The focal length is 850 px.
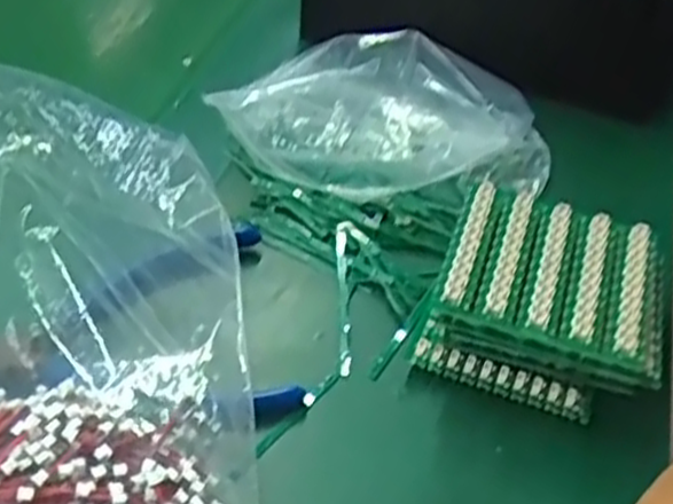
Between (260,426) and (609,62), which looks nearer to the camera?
(260,426)

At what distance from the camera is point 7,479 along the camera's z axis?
0.275m

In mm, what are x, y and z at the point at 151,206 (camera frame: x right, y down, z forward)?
(-81, -20, 377)

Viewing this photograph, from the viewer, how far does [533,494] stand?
348mm

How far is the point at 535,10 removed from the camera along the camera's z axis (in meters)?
0.678

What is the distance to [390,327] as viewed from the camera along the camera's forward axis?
1.320 feet

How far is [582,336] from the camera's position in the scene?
1.122 ft

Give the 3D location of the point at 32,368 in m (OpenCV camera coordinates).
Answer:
(-0.124, 0.048, 0.352)

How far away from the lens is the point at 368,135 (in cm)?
47.4

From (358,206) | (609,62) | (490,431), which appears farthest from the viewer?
(609,62)

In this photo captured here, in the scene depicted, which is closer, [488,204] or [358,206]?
[488,204]

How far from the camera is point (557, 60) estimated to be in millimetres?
694

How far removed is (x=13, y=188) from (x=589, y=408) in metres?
0.246

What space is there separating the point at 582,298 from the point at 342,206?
0.452 ft

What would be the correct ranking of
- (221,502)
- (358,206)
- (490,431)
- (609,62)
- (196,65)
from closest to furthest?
(221,502) < (490,431) < (358,206) < (196,65) < (609,62)

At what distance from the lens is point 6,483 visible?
27.4cm

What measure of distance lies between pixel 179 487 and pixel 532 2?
1.691ft

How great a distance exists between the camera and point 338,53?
464 millimetres

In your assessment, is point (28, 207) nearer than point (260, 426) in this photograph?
Yes

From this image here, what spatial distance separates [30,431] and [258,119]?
248 millimetres

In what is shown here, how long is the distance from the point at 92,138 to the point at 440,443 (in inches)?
7.46

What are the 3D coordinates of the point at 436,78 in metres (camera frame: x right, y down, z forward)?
(0.054, -0.093, 0.454)

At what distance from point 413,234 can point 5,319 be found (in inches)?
7.87
